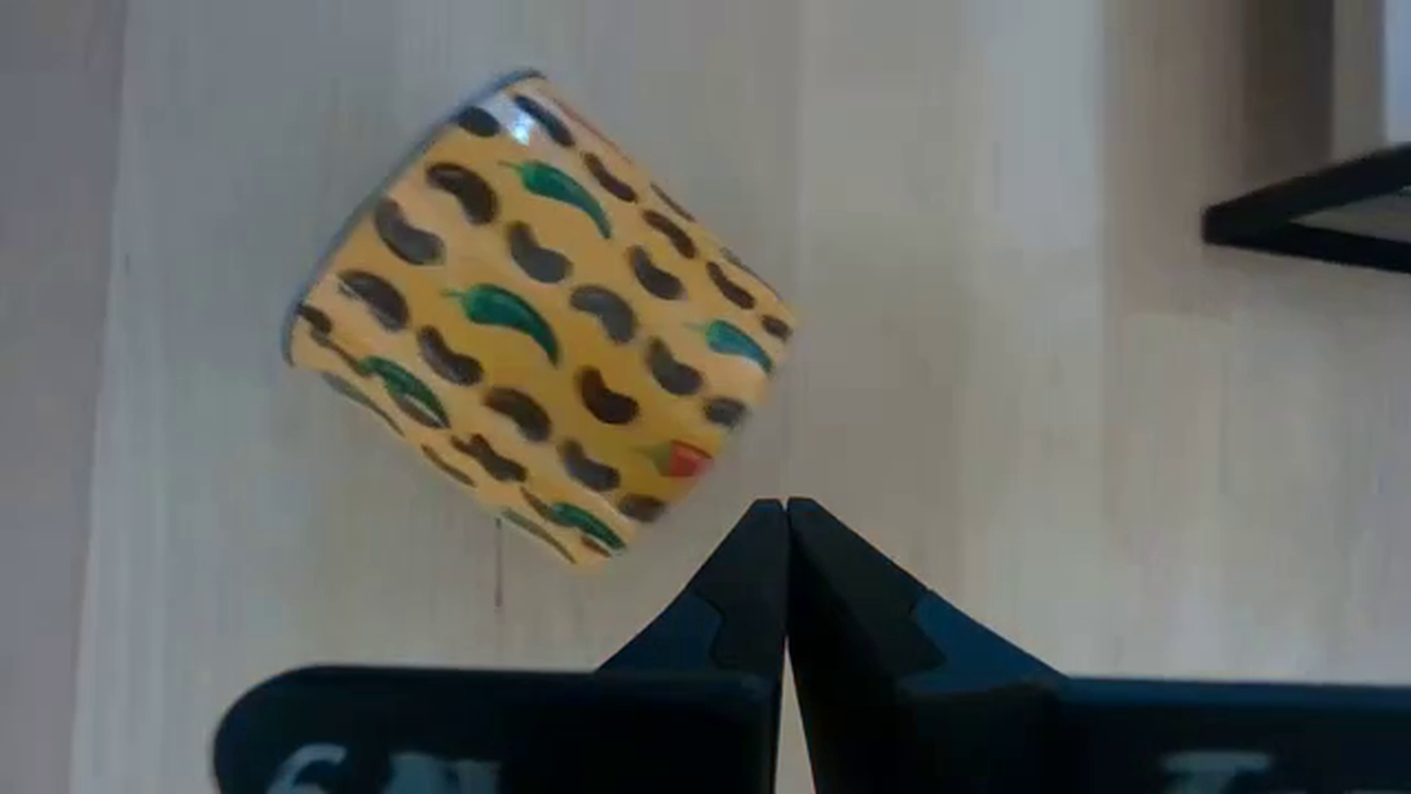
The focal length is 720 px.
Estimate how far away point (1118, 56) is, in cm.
20.7
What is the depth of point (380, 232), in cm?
9.3
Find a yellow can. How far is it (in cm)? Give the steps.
Location: (541, 351)
Edges: (380, 187), (698, 477)
Span in pixels = √((698 − 380)² + (477 − 187)²) = 430 px
Physical span ≈ 5.7 cm
Depth = focal length × physical span / span in pixels = 720 × 5.7 / 430 = 9.5 cm
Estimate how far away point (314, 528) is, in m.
0.143
